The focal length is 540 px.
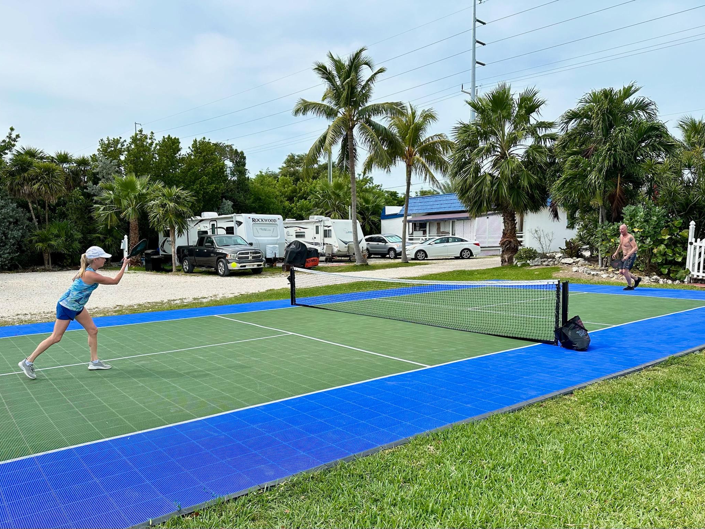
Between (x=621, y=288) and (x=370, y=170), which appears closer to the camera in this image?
(x=621, y=288)

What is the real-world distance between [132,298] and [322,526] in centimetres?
1420

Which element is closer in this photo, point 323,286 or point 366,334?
point 366,334

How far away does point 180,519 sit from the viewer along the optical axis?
3353mm

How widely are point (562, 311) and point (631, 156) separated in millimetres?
12977

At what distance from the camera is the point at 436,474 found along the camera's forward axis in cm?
398

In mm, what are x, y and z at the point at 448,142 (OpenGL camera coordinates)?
(4939, 6335, -27866)

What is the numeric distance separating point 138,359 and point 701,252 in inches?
649

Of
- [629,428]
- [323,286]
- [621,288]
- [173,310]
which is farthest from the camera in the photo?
[323,286]

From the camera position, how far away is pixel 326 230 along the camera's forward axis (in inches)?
1200

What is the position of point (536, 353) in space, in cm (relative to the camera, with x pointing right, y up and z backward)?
(278, -134, -816)

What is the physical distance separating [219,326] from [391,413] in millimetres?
6420

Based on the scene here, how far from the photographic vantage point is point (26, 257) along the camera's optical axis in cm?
2748

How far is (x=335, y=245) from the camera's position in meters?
30.4

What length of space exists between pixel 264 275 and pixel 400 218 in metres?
21.6

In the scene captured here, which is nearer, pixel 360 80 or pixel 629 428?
pixel 629 428

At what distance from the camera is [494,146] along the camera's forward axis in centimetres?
2260

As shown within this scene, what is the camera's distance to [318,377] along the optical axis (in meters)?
6.87

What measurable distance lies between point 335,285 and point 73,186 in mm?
19571

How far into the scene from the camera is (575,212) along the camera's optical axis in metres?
23.5

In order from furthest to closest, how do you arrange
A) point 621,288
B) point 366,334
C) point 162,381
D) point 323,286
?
point 323,286 > point 621,288 > point 366,334 > point 162,381

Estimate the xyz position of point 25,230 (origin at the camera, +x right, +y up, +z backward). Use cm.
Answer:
(-1657, 174, -2701)

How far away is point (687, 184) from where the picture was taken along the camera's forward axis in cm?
1796
